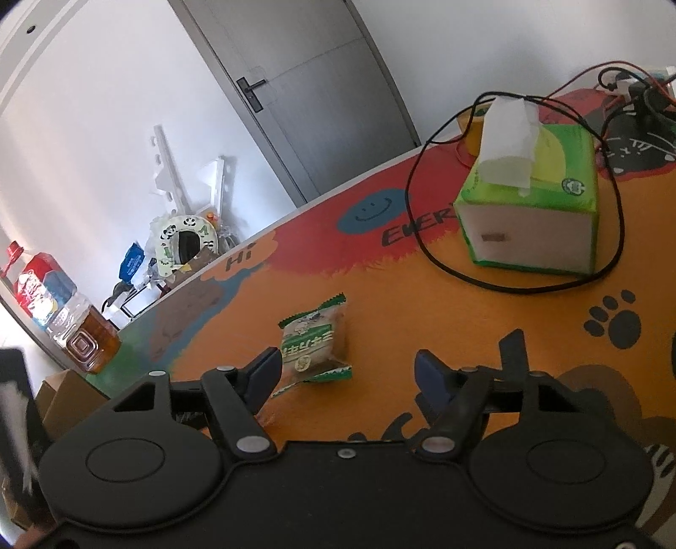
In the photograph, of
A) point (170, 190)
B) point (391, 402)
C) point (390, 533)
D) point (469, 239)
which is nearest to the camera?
point (390, 533)

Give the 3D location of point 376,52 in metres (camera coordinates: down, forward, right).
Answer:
(-1.297, 1.470, 0.169)

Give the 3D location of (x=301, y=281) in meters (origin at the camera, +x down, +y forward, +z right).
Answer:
(0.003, 0.330, -0.048)

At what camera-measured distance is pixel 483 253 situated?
213mm

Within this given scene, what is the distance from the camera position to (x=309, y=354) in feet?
0.705

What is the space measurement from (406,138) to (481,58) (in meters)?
1.095

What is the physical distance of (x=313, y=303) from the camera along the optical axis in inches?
11.57

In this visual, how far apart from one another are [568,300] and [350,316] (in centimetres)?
16.8

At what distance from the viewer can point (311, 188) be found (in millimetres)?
1889

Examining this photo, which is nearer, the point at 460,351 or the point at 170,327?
the point at 460,351

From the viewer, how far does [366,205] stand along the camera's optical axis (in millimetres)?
391

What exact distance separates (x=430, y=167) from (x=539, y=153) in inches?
9.26

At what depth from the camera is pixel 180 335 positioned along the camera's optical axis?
0.375m

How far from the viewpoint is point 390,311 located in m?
0.240

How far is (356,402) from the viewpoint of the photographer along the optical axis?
0.633ft

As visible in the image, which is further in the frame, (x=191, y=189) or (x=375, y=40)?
(x=191, y=189)

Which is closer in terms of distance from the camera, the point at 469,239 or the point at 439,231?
the point at 469,239

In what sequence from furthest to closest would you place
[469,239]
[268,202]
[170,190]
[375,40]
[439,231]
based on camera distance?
[268,202] → [170,190] → [375,40] → [439,231] → [469,239]

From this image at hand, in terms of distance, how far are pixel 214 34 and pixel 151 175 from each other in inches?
36.71

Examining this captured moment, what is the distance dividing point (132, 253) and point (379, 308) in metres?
2.133

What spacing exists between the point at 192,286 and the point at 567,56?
0.898 meters

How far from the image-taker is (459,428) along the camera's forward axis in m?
0.061

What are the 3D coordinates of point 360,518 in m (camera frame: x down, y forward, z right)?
(0.037, 0.039, 0.002)
